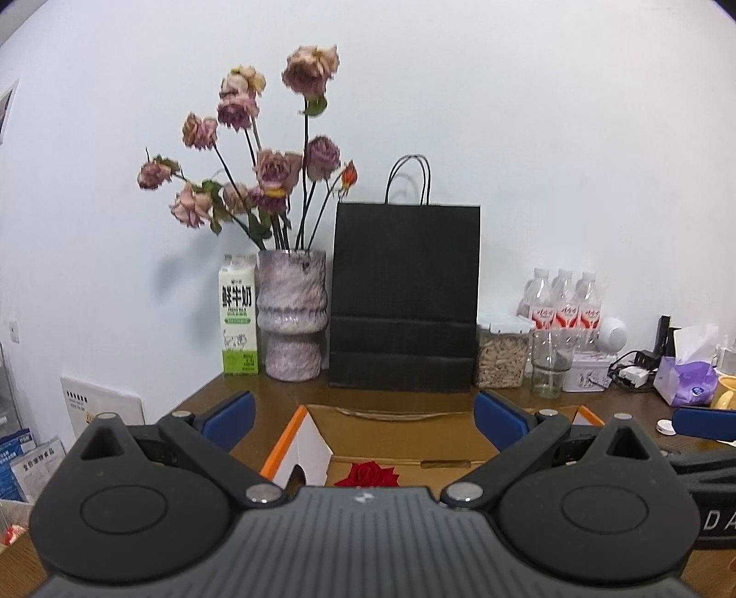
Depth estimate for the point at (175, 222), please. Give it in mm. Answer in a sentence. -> The point at (175, 222) appears at a camera distance of 711 millimetres.
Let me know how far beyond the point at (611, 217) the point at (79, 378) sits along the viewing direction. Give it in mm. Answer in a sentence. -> Along the optical axis, the point at (79, 378) is offset behind the point at (611, 217) by 195 millimetres.
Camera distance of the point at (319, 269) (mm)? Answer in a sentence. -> The range from the camera to the point at (319, 269) is 605 millimetres.
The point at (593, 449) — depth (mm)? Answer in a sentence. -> Measured from the camera, the point at (593, 449) is 69 millimetres away.
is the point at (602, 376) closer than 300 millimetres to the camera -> nope
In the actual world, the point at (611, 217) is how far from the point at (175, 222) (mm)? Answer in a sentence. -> The real-world distance between the point at (611, 217) and the point at (175, 222) is approximately 1017 millimetres.
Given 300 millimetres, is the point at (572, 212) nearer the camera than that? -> nope
